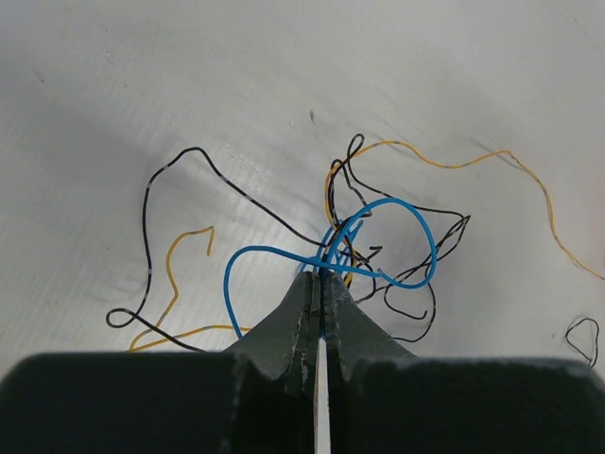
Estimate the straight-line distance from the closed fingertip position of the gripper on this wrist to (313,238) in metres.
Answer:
0.106

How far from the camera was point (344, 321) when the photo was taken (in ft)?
0.306

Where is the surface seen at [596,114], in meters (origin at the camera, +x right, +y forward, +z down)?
(0.250, 0.331, -0.096)

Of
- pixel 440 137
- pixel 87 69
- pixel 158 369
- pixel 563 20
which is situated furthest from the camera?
pixel 563 20

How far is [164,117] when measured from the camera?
21.1 centimetres

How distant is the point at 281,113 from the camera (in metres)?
0.233

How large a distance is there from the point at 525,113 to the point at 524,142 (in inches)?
0.84

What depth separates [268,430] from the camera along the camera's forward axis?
0.047m

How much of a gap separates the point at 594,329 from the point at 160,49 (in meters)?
0.448

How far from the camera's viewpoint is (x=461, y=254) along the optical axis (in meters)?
0.303

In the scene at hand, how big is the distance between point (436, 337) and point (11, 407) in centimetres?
31.2

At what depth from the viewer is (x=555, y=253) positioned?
0.343 m

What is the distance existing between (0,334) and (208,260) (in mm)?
103

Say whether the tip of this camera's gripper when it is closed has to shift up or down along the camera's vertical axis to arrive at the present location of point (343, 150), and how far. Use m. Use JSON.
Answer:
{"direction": "up", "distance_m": 0.067}

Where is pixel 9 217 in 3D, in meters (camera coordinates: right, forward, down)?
(-0.136, 0.195, -0.005)

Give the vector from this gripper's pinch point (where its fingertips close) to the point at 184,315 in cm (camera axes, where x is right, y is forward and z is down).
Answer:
(-7.3, 8.5, 3.0)

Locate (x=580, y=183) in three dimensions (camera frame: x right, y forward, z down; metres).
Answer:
(0.241, 0.339, -0.037)

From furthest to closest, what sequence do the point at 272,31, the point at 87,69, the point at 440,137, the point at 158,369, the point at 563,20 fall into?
the point at 563,20
the point at 440,137
the point at 272,31
the point at 87,69
the point at 158,369

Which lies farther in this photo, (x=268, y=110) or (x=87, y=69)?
(x=268, y=110)

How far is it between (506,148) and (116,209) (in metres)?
0.269

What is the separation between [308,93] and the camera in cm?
23.7

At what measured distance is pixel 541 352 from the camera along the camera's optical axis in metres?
0.362

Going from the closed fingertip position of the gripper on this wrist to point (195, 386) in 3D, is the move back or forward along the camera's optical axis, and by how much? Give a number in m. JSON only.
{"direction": "back", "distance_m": 0.118}

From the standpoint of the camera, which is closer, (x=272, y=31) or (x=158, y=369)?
(x=158, y=369)

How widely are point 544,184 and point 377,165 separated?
0.530 ft

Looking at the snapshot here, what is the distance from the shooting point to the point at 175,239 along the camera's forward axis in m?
0.224

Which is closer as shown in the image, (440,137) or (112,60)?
(112,60)
